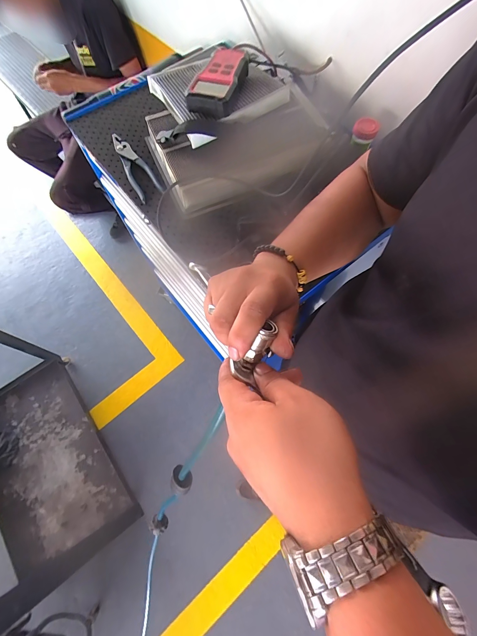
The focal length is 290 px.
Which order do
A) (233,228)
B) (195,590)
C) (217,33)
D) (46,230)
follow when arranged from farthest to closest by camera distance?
(46,230) → (217,33) → (195,590) → (233,228)

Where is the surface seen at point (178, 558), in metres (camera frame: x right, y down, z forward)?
(-0.232, 0.926, 1.101)

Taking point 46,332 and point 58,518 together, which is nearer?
point 58,518

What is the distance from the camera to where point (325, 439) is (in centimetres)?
16.9

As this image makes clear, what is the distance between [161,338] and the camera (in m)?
1.447

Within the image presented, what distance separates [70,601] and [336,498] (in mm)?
1440

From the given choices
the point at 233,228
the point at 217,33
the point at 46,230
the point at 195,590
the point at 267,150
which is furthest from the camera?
the point at 46,230

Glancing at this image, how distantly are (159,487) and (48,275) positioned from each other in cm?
126.9

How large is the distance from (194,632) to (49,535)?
64.2 cm

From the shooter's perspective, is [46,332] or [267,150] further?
[46,332]

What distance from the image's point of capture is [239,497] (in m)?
1.160

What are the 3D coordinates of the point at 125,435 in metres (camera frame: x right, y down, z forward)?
(-0.504, 0.522, 1.275)

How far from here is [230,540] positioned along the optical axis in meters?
1.132

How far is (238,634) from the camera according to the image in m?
1.023

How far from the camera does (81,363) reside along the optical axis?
4.587 feet

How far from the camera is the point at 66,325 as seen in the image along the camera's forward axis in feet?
4.906

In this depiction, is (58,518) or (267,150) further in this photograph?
(58,518)

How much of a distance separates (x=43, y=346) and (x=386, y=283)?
1612 millimetres

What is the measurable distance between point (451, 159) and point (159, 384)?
132.8 centimetres

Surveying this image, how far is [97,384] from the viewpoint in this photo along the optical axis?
1346 millimetres

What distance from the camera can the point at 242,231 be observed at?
1.645ft

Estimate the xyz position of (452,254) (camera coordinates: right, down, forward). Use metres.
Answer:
(0.157, -0.047, 0.210)

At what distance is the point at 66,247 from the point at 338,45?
5.371 ft
